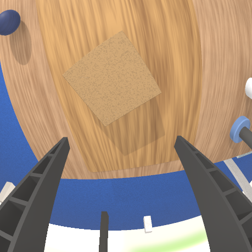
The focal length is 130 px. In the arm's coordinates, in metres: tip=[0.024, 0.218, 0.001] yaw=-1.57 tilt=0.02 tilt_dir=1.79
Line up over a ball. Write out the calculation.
Ball: at (12, 27)
Going straight down, the gripper lands at: (120, 108)
Offset right in the image: about -0.196 m
Offset up in the image: about 0.169 m
Image right, in the arm's axes = (cos(yaw), sin(yaw)) = (cos(-1.57), sin(-1.57)) = (0.001, -1.000)
Image up, in the arm's axes = (-sin(yaw), cos(yaw)) = (1.000, 0.001)
Move = offset right * image right + offset up * image up = -0.196 * (0.001, -1.000) + 0.169 * (1.000, 0.001) = (0.169, 0.196) m
New position = tip + move = (0.024, 0.218) + (0.169, 0.196) = (0.193, 0.414) m
Distance to move = sqrt(0.169^2 + 0.196^2) = 0.259 m
Lined up before the move (within 0.02 m)? 0.259 >= 0.02, so no
